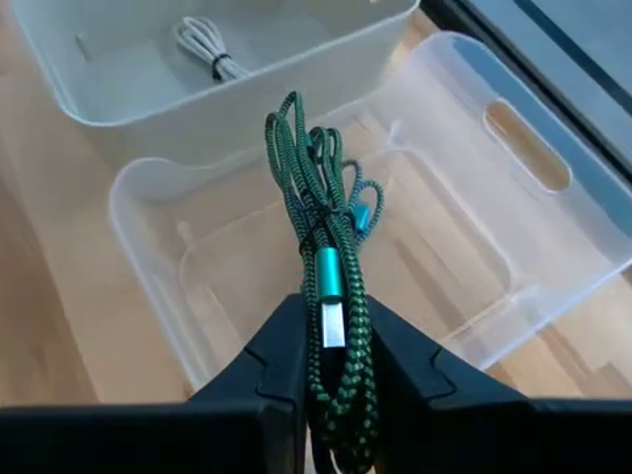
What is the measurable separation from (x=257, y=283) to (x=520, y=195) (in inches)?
7.02

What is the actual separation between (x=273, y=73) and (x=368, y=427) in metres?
0.168

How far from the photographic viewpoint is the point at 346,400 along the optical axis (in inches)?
3.02

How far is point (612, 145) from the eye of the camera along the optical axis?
0.941 ft

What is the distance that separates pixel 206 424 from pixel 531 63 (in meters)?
0.350

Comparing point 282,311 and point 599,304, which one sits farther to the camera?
point 599,304

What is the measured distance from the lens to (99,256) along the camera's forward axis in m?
0.235

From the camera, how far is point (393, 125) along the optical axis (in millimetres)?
294

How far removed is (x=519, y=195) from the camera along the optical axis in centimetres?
28.2

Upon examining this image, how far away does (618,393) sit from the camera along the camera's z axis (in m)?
0.237

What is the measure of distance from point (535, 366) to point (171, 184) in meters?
0.226

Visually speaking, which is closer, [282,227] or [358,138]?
[282,227]

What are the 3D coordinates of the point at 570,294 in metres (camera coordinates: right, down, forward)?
(0.149, 0.034, 0.258)

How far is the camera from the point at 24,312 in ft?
0.714

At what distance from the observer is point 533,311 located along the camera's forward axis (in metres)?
0.251

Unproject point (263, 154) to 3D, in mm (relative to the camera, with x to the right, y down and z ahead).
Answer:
(-32, -51, 264)

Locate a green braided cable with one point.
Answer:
(323, 250)

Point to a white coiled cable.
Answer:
(210, 49)

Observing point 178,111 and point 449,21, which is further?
point 449,21
